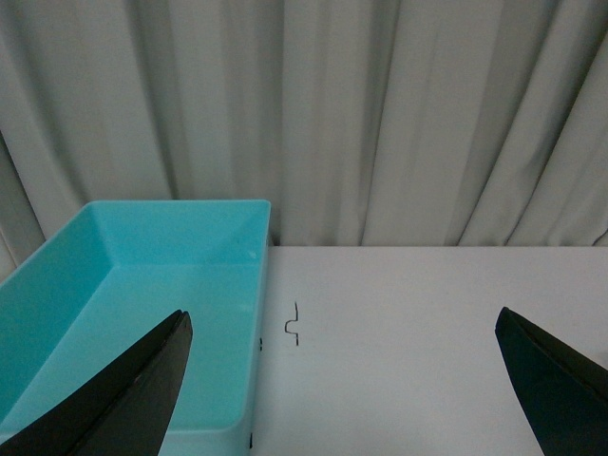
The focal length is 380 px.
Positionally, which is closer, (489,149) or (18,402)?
(18,402)

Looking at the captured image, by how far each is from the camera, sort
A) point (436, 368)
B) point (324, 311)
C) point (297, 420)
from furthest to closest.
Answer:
point (324, 311), point (436, 368), point (297, 420)

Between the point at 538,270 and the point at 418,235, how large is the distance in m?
0.182

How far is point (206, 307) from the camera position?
18.84 inches

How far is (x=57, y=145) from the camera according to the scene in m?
0.497

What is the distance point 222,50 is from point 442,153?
301 mm

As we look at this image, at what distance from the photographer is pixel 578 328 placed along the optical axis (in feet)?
1.524

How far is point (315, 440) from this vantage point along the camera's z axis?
13.47 inches

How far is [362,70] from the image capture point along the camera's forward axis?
1.470ft

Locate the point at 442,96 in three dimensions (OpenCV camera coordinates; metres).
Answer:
(0.166, -0.164, 0.452)

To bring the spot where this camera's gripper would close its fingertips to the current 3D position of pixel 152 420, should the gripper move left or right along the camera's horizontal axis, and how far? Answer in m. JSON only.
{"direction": "left", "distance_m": 0.041}

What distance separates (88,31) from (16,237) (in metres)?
0.312

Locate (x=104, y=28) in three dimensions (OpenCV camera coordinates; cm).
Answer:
(-21.8, -22.4, 41.1)

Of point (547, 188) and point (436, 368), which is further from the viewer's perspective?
point (547, 188)

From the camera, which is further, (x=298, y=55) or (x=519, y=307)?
(x=519, y=307)

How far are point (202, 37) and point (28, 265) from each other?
30.7 cm

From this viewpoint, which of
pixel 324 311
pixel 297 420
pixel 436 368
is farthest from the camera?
pixel 324 311

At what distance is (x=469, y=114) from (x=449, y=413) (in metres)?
0.343

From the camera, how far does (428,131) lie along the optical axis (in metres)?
0.479

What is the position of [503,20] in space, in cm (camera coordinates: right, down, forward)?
(22.4, -23.9, 42.0)

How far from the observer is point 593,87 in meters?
0.443

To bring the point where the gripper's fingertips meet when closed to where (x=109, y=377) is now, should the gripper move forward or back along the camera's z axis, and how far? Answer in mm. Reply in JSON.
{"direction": "back", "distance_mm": 29}

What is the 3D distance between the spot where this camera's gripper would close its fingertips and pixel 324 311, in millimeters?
388

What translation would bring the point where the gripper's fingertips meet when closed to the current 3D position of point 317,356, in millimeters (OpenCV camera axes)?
(7, 115, 319)

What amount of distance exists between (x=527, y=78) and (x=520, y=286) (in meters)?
0.275

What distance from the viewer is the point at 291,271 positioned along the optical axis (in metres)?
0.548

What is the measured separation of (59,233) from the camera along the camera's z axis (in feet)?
1.449
